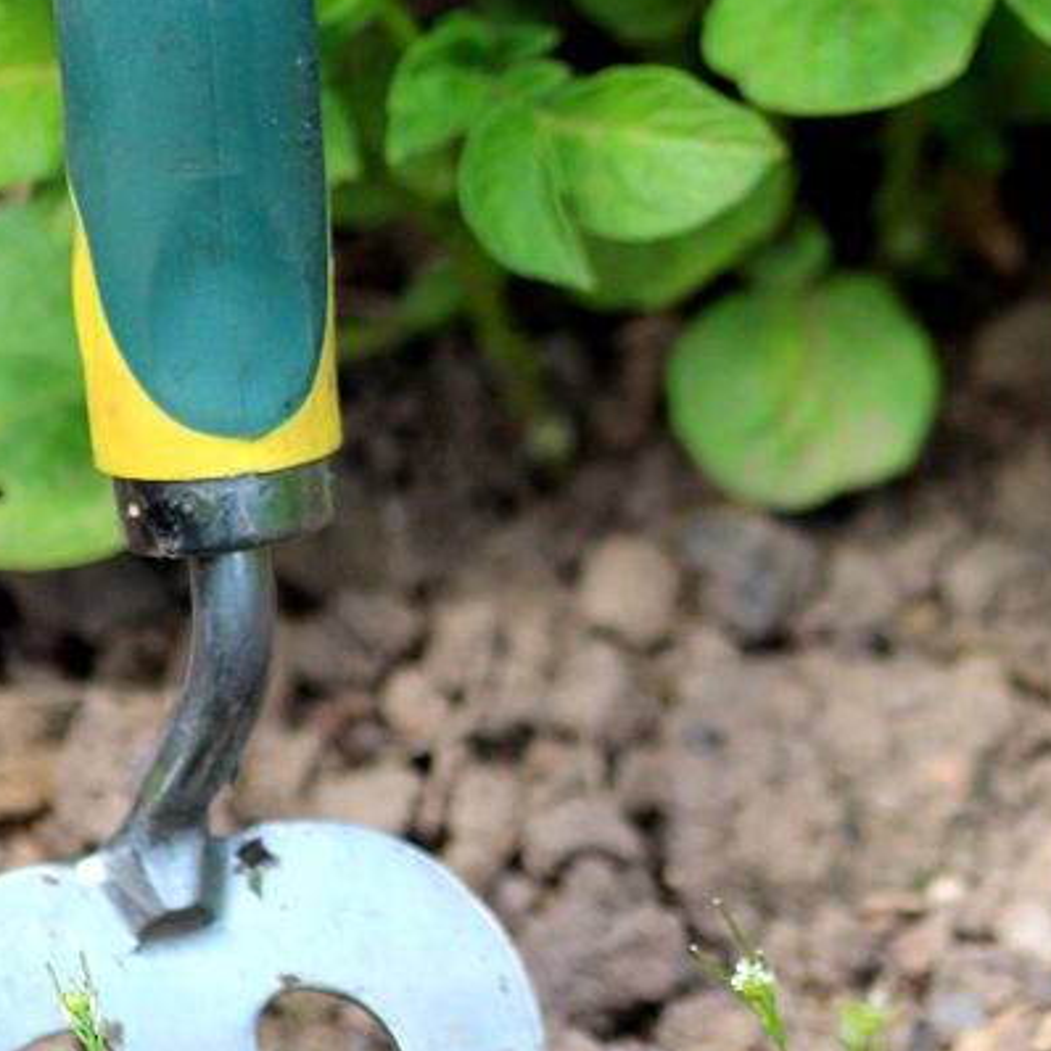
> width check, the metal shaft of fork vs 2.1 centimeters: is it wider
A: Yes B: No
B
> Give me the range from the camera to the metal shaft of fork.
A: 50.8 centimeters B: 108.6 centimeters C: 495.8 centimeters D: 232.0 centimeters
A
